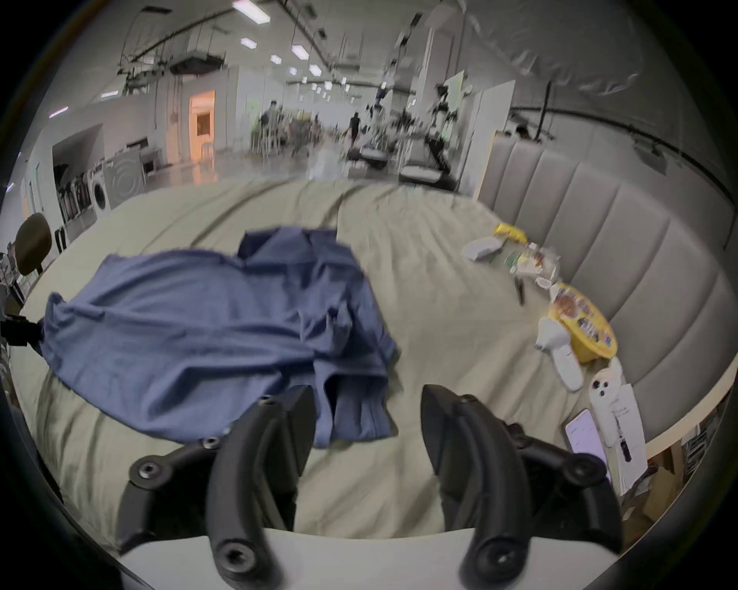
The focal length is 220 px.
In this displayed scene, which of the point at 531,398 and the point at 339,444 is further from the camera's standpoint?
the point at 531,398

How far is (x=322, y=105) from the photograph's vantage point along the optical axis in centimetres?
445.1

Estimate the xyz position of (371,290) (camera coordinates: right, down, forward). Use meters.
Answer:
(0.004, -0.006, 0.323)

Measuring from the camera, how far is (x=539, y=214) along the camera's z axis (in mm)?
522

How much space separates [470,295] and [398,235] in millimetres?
214

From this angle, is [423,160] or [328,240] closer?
[328,240]

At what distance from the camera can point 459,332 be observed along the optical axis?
0.287m

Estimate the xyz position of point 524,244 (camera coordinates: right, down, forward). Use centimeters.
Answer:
(48.5, -15.7, 55.8)

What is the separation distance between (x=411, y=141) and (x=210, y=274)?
14.428ft

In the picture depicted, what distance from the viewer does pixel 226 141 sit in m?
4.448

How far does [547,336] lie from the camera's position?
26.7 cm

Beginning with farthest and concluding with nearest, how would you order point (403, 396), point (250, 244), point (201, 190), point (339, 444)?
point (201, 190)
point (250, 244)
point (403, 396)
point (339, 444)

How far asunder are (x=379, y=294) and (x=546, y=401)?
0.291 m

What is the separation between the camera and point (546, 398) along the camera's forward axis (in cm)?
21.1

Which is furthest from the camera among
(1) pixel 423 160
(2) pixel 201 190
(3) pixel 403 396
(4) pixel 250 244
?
(1) pixel 423 160

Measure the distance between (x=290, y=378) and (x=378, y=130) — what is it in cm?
406.7

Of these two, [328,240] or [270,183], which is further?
[270,183]

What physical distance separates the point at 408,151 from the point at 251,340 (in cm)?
444.8

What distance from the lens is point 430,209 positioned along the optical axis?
660 millimetres

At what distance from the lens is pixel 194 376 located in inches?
7.07

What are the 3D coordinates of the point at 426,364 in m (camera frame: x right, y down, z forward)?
(0.067, 0.081, 0.243)

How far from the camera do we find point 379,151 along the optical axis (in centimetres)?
334.1

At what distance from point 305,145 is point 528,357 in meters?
5.734
